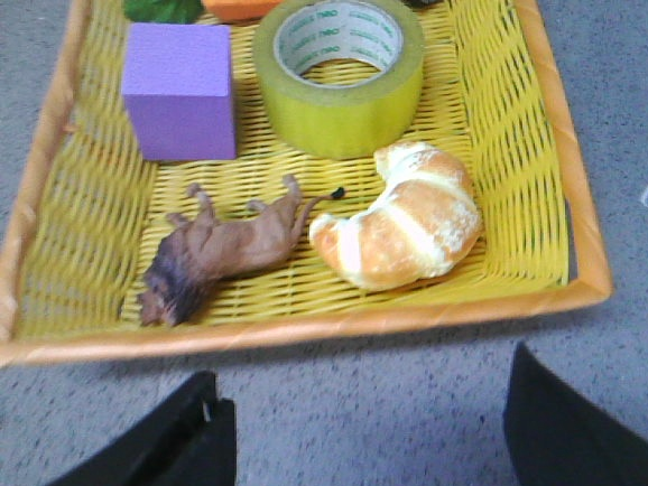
(1) In end-effector terms, how much left/right and up/down until the tool tip points at the purple block? Use mm. Reply in plain English.
Solution: In the wrist camera view, aligning the jaws with the purple block takes a move of 110 mm to the left and 62 mm up.
(2) fingertips to the tape, full move in tool frame pls
Use mm. Reply in plain English.
Solution: Relative to the jaws and in their own frame, the tape is 21 mm to the left, 30 mm up and 246 mm forward.
(3) how far do I still have to push forward to be even with the yellow basket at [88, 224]
Use mm. Reply in plain English.
Solution: In the pointing direction, the distance still to close between the jaws and the yellow basket is 199 mm.
(4) Project the fingertip-to-purple block vector onto the approach axis: how long is it? Use mm. Reply in plain English.
Solution: The approach depth from the fingertips to the purple block is about 249 mm.
(5) Please say if the yellow basket is on the left or right of the tool. Reply in plain English.
Solution: To reach the yellow basket, the hand has to go left.
